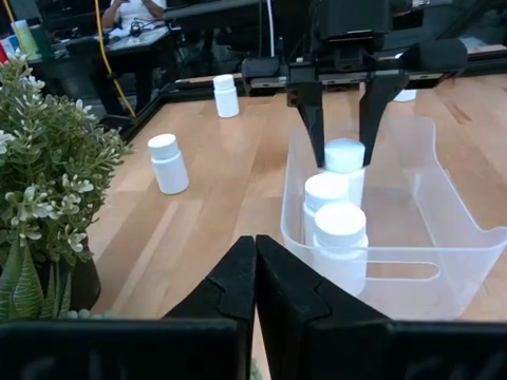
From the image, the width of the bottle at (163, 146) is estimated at 0.04 m.
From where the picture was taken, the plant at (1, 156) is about 0.20 m away.
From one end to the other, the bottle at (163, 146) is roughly 0.08 m.
